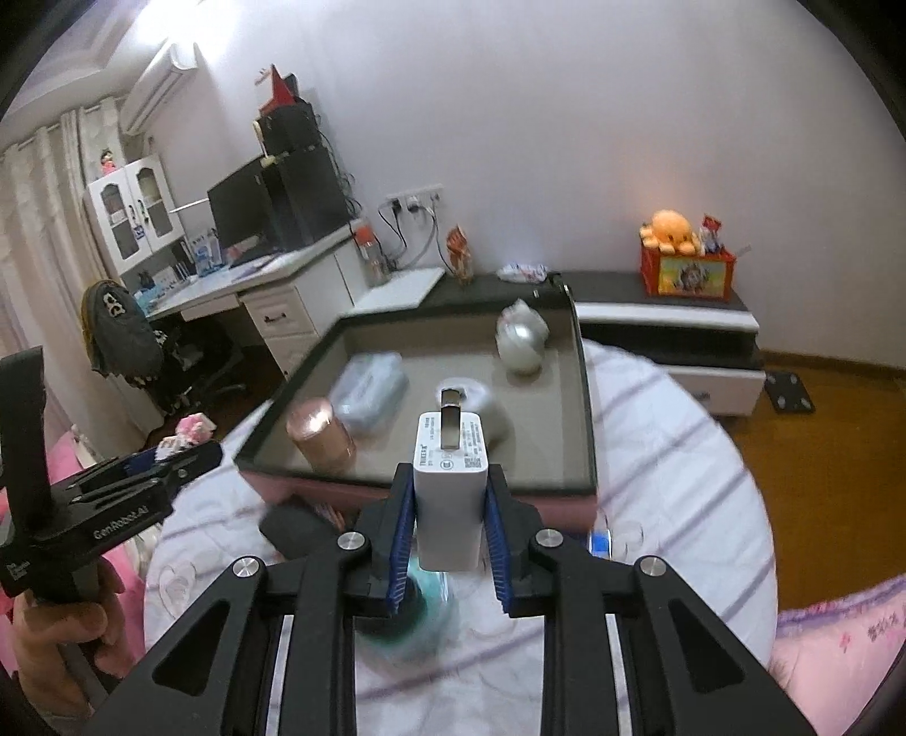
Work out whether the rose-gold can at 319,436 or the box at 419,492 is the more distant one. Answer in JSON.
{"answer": "rose-gold can"}
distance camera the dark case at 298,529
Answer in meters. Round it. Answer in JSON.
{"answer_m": 0.21}
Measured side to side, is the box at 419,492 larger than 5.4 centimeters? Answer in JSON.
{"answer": false}
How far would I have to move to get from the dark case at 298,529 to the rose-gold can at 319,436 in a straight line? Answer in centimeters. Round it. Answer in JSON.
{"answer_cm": 8}
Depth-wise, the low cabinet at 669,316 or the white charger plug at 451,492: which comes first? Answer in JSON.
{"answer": "white charger plug"}
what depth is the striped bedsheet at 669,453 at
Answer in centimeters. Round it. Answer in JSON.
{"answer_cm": 23}
